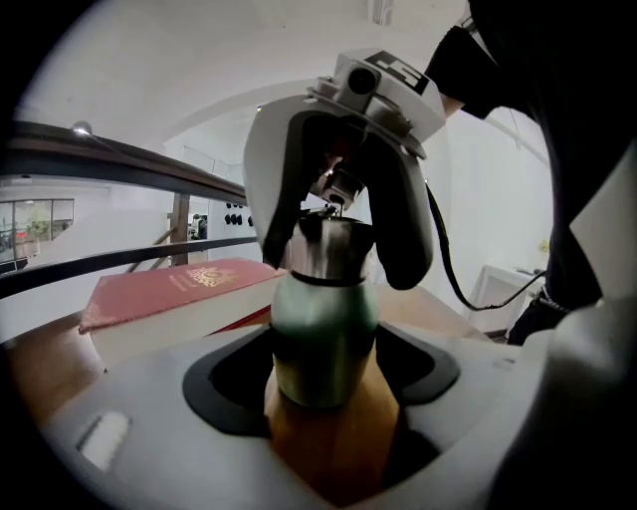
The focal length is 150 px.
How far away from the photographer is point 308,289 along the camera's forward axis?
84mm

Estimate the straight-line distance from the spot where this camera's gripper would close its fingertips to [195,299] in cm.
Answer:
13.6

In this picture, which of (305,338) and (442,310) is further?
(442,310)

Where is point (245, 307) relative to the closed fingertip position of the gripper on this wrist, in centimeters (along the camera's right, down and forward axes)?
(-10.6, 1.7, 6.7)

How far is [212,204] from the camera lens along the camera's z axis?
9.690 ft

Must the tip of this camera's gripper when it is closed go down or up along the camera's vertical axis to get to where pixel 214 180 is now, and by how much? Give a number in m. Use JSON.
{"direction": "up", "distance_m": 0.289}

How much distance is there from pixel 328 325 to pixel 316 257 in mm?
39

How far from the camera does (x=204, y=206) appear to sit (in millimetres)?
2865

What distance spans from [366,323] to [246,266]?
0.244 metres

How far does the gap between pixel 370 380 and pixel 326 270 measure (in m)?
0.114

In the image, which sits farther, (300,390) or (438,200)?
(438,200)

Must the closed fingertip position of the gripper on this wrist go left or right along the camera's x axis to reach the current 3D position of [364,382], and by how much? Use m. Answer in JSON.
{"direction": "right", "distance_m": 0.031}

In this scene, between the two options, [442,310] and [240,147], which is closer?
[442,310]

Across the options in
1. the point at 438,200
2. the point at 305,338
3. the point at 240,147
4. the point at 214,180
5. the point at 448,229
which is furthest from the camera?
the point at 240,147

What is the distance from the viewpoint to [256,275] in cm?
22.1

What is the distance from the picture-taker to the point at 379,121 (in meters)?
0.081

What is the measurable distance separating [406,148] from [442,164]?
143.0 centimetres

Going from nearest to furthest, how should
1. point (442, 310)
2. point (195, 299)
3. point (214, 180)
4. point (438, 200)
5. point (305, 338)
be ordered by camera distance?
point (305, 338)
point (195, 299)
point (442, 310)
point (214, 180)
point (438, 200)

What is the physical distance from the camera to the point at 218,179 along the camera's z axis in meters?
0.416

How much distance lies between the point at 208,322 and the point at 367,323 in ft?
0.530

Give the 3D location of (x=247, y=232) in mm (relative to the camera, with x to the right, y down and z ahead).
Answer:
(-1747, -493, 3336)

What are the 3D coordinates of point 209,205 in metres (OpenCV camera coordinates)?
(-2.563, -1.098, 2.902)

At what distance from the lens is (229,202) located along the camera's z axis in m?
0.526

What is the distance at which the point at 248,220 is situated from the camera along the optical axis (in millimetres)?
3283

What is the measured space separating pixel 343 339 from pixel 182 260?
85.30 inches

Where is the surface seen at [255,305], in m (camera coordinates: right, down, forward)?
(-0.091, 0.072, 0.192)

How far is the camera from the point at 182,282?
0.155 m
